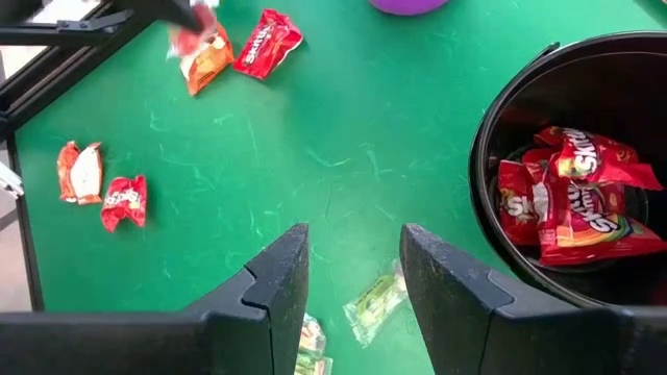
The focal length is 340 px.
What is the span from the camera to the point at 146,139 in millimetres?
425

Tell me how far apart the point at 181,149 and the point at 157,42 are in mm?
169

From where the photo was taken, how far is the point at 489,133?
188mm

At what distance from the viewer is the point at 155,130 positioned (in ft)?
1.388

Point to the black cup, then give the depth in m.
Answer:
(568,89), 0.213 m

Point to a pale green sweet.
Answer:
[377,301]

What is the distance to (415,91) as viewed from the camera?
1.076ft

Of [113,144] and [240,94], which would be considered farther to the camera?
[113,144]

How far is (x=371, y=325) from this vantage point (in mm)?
293

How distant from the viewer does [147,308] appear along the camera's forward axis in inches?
14.66

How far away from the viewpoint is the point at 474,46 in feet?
1.047

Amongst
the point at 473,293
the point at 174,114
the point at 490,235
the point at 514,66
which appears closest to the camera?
the point at 473,293

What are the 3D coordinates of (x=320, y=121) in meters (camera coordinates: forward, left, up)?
(0.353, 0.012, 0.066)

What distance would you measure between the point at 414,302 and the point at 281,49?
0.343 meters

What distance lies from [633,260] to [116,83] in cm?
59.0

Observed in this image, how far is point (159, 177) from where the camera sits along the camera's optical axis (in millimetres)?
405

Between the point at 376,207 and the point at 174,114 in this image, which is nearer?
the point at 376,207

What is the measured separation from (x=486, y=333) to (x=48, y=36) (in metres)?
0.571

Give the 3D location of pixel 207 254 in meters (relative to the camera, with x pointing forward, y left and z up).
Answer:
(0.362, 0.132, -0.074)
